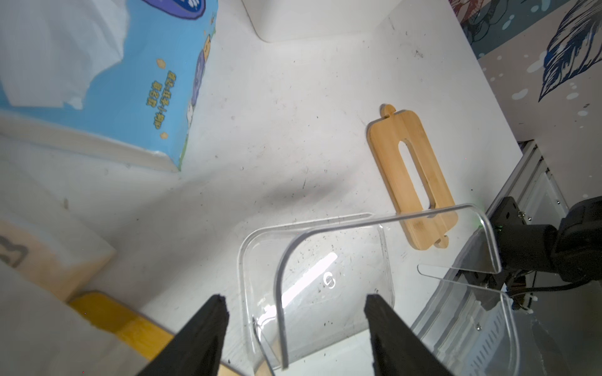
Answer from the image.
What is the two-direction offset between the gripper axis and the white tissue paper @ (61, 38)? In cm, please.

left by 11 cm, up by 10 cm

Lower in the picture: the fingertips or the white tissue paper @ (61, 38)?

the fingertips

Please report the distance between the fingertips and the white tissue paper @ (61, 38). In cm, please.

16 cm

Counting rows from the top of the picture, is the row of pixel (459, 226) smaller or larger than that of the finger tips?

smaller

